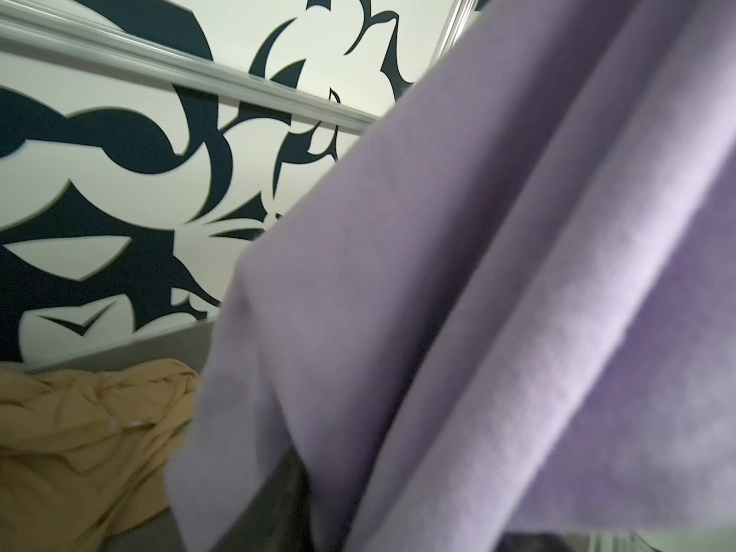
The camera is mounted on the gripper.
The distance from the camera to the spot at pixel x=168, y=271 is 554 millimetres.
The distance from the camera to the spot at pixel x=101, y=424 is 414 millimetres.
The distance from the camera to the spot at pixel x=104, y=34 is 340 millimetres.
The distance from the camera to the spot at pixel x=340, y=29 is 511 millimetres.
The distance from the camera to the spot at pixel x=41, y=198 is 400 millimetres.
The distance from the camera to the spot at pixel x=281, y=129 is 548 millimetres.
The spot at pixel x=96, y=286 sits 494 millimetres from the camera.
